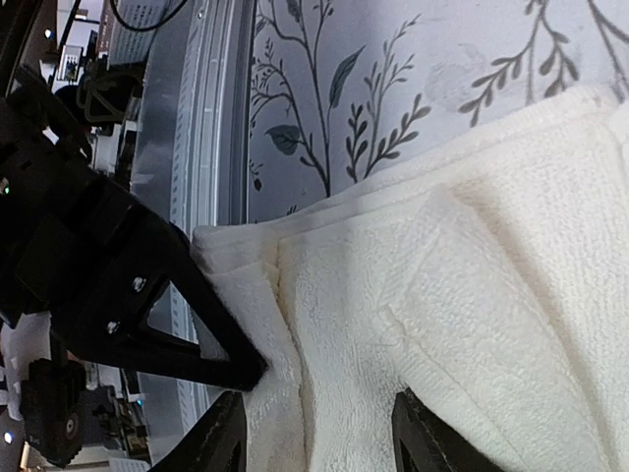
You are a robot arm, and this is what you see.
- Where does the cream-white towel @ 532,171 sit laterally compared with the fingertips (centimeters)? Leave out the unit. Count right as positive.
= 5.2
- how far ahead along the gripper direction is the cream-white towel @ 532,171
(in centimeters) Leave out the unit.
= 0.8
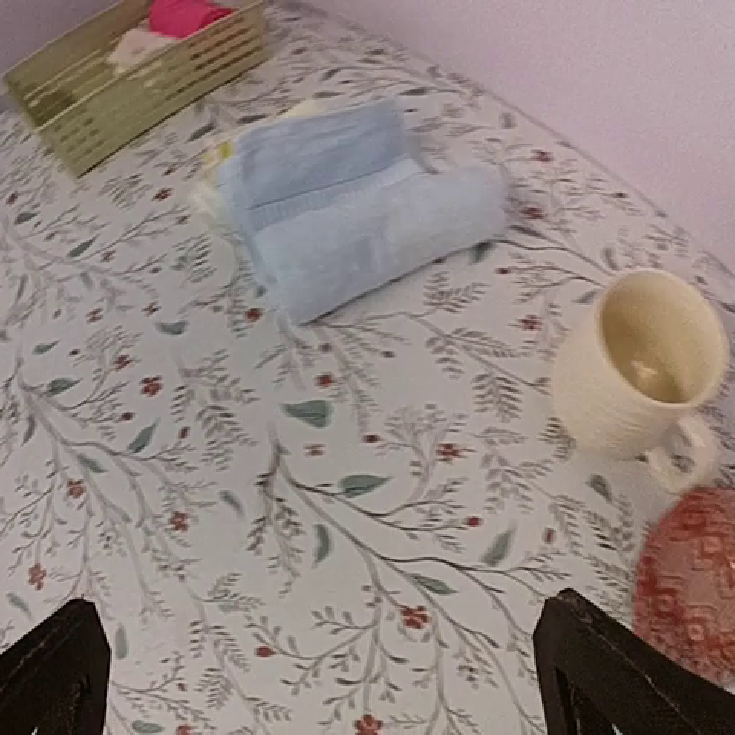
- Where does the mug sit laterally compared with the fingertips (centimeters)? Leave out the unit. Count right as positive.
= 21.8
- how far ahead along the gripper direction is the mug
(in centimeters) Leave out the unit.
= 21.4
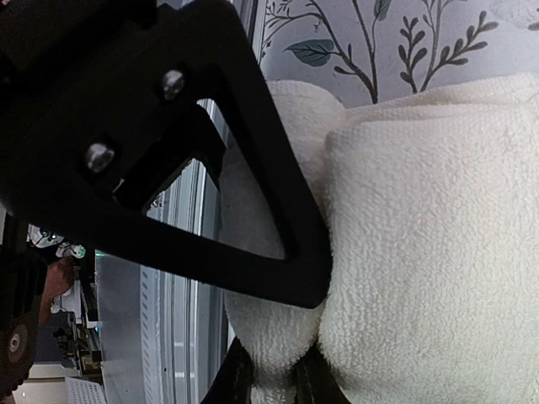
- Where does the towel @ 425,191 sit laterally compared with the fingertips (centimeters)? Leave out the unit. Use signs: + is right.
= 3.9
